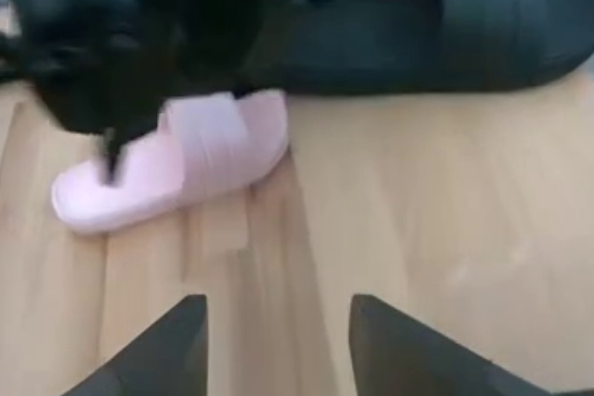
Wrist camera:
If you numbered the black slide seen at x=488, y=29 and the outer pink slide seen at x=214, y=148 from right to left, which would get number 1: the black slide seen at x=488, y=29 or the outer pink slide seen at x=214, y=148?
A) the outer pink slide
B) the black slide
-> B
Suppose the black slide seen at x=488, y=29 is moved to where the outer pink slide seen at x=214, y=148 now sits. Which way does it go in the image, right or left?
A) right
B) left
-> B
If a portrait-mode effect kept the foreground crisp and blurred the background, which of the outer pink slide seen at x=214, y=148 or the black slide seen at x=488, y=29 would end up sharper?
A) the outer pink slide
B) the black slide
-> B
